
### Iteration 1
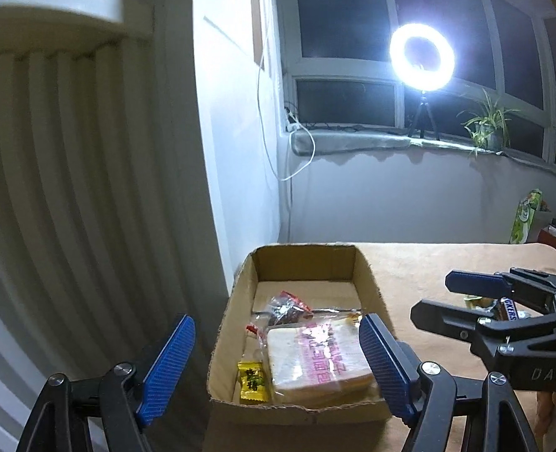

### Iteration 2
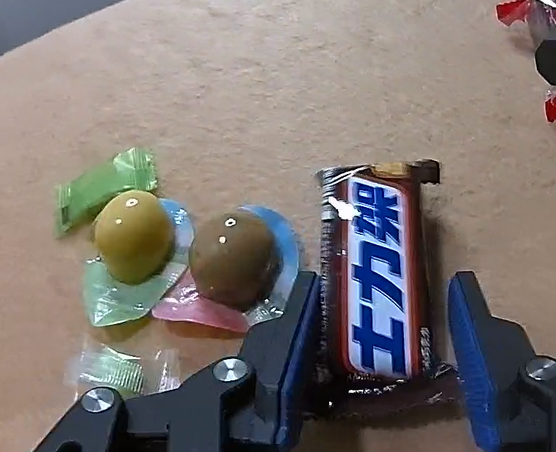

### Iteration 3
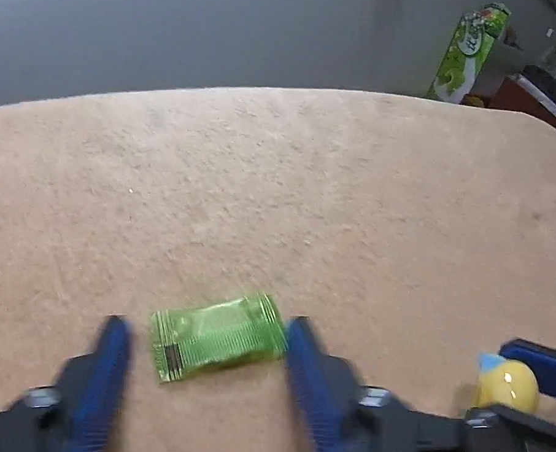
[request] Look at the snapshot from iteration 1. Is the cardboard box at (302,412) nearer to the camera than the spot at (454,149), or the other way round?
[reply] The cardboard box at (302,412).
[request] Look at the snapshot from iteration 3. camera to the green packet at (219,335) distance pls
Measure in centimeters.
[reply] 12.4 cm.
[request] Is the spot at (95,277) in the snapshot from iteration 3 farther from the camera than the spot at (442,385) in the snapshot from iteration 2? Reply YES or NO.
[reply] YES.
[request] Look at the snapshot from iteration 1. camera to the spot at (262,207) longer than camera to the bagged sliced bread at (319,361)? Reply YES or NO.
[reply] YES.
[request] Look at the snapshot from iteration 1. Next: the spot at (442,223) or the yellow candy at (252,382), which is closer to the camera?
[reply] The yellow candy at (252,382).
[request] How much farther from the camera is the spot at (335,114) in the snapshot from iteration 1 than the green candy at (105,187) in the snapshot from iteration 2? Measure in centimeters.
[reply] 134.2 cm.
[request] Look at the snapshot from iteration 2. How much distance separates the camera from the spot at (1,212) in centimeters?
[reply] 17.9 cm.
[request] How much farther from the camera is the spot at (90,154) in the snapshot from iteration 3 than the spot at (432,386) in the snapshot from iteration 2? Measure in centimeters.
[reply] 6.3 cm.
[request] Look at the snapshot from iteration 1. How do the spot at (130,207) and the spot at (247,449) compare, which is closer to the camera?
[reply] The spot at (247,449).
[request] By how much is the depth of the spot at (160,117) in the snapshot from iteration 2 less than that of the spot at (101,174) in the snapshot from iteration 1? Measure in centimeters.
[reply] 4.1 cm.
